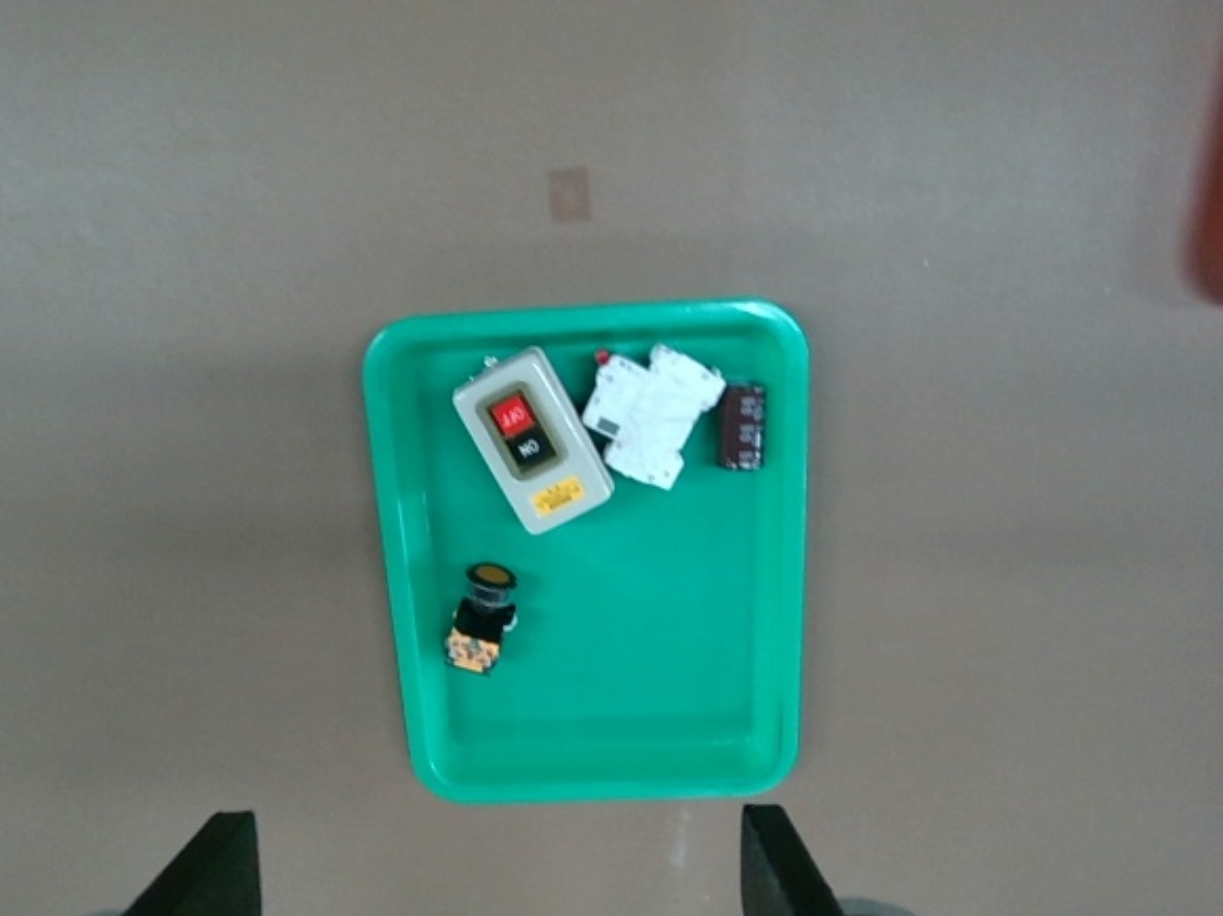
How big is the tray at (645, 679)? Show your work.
True size ≈ 33.1 cm
Edges: (584, 309), (599, 799)
Size in pixels = √((599 - 584)² + (799 - 309)²) = 490 px
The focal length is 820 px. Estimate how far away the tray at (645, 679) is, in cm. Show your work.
Depth = focal length × true size / size in pixels = 820 × 33.1 / 490 = 55.4 cm
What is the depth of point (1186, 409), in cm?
50.2
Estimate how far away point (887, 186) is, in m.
0.47
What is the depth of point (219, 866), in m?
0.13
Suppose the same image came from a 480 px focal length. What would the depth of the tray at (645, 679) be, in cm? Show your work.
Depth = focal length × true size / size in pixels = 480 × 33.1 / 490 = 32.4 cm
